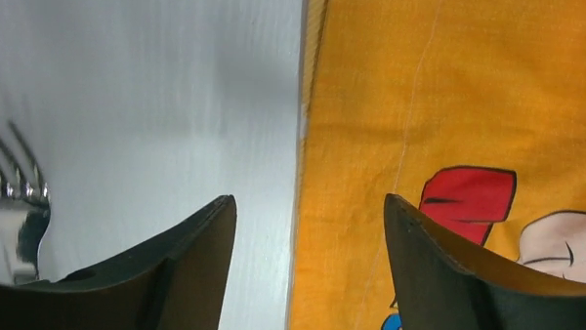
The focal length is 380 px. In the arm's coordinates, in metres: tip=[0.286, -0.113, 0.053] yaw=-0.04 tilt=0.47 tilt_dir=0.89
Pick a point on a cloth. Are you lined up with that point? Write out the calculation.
Cloth: at (462, 91)
Spot straight below the gripper: (283, 155)
Offset right in the picture ≈ 0.088 m
Offset up in the picture ≈ 0.027 m
Picture right, in the arm's axes = (cos(yaw), sin(yaw)) = (cos(-0.04), sin(-0.04)) = (0.999, -0.040)
Picture up, in the arm's axes = (-sin(yaw), cos(yaw)) = (0.040, 0.999)
Move = offset right * picture right + offset up * picture up = 0.088 * (0.999, -0.040) + 0.027 * (0.040, 0.999) = (0.089, 0.023) m
Target = tip + move = (0.286, -0.113) + (0.089, 0.023) = (0.375, -0.090) m
Distance to move = sqrt(0.089^2 + 0.023^2) = 0.092 m
Lined up (within 0.02 m)? 0.092 >= 0.02, so no
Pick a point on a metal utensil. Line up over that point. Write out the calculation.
Metal utensil: at (18, 186)
Spot straight below the gripper: (283, 155)
Offset right in the picture ≈ -0.114 m
Offset up in the picture ≈ 0.003 m
Picture right, in the arm's axes = (cos(yaw), sin(yaw)) = (cos(-0.04), sin(-0.04)) = (0.999, -0.040)
Picture up, in the arm's axes = (-sin(yaw), cos(yaw)) = (0.040, 0.999)
Move = offset right * picture right + offset up * picture up = -0.114 * (0.999, -0.040) + 0.003 * (0.040, 0.999) = (-0.114, 0.008) m
Target = tip + move = (0.286, -0.113) + (-0.114, 0.008) = (0.172, -0.105) m
Distance to move = sqrt((-0.114)^2 + 0.008^2) = 0.114 m
Lined up before the move (within 0.02 m)? 0.114 >= 0.02, so no
